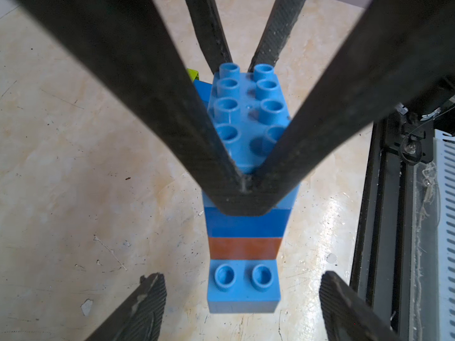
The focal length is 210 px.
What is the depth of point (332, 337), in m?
0.084
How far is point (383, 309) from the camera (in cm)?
23.4
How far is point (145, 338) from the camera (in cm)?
8.0
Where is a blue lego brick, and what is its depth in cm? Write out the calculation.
Location: (242, 281)
Edges: (208, 286), (279, 286)
Size in the image = 279 − 208 = 71 px
Real size ≈ 3.0 cm
Distance = focal length × real size / size in the image = 210 × 3.0 / 71 = 8.9 cm
